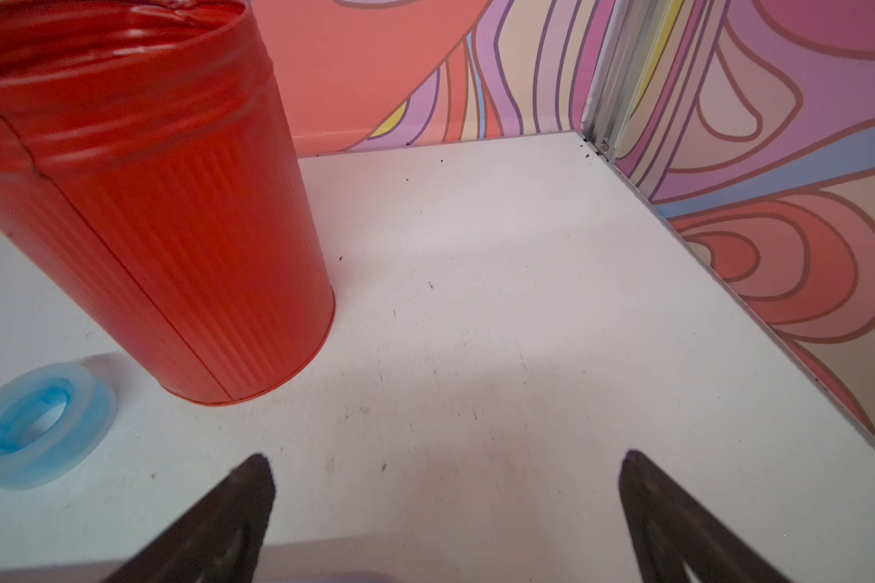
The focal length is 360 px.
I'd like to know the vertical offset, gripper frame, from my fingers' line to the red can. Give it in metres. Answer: up 0.054
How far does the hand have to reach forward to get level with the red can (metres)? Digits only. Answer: 0.053
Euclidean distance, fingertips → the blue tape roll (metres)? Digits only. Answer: 0.225
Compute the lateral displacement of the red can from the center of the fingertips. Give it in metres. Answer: left 0.102
